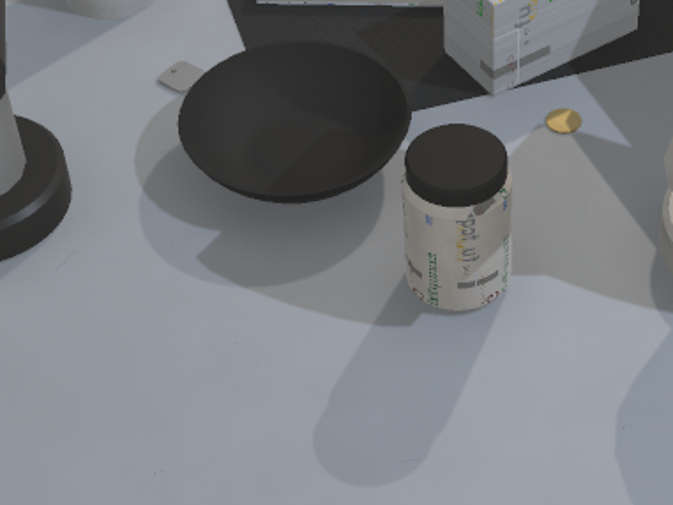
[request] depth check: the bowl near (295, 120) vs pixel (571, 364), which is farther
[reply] bowl near (295, 120)
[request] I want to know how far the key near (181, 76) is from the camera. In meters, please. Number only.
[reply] 1.265
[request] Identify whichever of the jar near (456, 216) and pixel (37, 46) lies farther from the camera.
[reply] pixel (37, 46)
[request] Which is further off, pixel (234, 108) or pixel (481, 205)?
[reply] pixel (234, 108)
